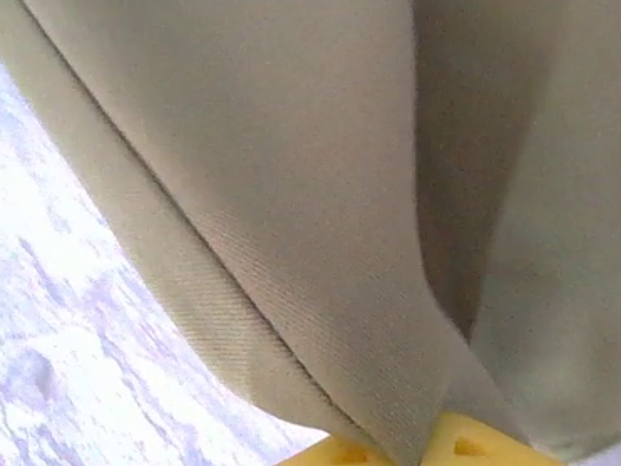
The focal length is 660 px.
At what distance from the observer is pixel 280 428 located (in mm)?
269

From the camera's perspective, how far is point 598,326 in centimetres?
19.8

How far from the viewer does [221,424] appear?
0.283m

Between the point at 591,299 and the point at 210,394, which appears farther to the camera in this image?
the point at 210,394

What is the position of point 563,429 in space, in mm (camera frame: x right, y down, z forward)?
(83, 65, 207)

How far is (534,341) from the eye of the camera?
8.22 inches

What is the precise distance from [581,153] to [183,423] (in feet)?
0.659

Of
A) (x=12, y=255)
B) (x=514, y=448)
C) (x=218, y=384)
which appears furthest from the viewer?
(x=12, y=255)

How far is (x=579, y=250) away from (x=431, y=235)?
0.170ft

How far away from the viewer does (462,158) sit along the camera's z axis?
0.218 meters

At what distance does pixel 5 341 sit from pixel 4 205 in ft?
0.222

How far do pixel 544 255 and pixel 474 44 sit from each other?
0.074 m

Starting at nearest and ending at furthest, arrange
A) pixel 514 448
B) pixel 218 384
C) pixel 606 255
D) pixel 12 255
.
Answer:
pixel 514 448, pixel 606 255, pixel 218 384, pixel 12 255

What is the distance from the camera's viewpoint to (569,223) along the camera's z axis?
0.659 feet

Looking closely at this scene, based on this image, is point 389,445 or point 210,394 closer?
point 389,445

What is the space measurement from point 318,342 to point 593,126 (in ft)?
0.495

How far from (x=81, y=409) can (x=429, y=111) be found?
0.219 meters

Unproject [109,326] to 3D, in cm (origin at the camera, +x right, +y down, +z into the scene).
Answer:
(-9.0, 4.2, 31.6)

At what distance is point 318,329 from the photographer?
0.082 meters

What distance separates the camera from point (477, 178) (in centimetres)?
21.6

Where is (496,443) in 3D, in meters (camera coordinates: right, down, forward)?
(0.023, 0.026, 0.080)

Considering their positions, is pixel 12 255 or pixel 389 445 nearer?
pixel 389 445

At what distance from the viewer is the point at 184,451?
294mm
